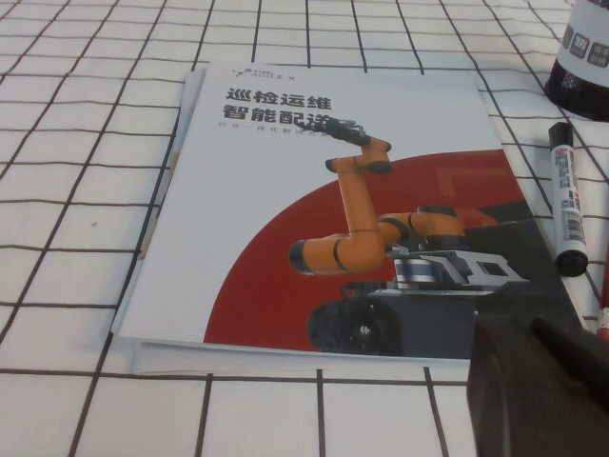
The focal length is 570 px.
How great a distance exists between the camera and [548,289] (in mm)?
293

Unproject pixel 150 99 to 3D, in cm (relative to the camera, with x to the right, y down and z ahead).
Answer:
(-11.1, -10.3, 43.6)

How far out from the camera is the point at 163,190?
1.147 ft

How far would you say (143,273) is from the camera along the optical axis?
0.942 feet

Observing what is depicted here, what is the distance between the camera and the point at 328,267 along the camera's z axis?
0.30 m

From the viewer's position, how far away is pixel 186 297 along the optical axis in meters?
0.28

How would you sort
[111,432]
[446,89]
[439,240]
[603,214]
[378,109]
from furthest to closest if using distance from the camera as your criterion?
[446,89] > [378,109] > [603,214] > [439,240] > [111,432]

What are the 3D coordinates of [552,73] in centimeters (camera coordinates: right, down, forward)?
(20.0, -12.8, 45.7)

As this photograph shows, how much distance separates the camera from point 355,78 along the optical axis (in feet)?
1.53

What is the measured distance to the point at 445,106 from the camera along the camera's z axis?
1.436 ft

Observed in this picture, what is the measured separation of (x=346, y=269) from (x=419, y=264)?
1.53 inches

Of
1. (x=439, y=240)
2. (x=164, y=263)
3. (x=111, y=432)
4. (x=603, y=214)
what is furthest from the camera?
(x=603, y=214)

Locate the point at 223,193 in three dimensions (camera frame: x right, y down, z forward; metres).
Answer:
(-0.045, -0.025, 0.340)

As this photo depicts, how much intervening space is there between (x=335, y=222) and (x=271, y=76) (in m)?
0.18

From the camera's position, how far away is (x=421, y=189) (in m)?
0.35

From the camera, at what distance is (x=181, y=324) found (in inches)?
10.43

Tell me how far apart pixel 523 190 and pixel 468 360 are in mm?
148

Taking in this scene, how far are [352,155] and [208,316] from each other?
162mm

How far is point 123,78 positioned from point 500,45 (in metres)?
0.34

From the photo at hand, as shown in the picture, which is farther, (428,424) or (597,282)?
(597,282)

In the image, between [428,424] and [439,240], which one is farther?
[439,240]

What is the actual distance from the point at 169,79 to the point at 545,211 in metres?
0.30

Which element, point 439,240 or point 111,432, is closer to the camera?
point 111,432
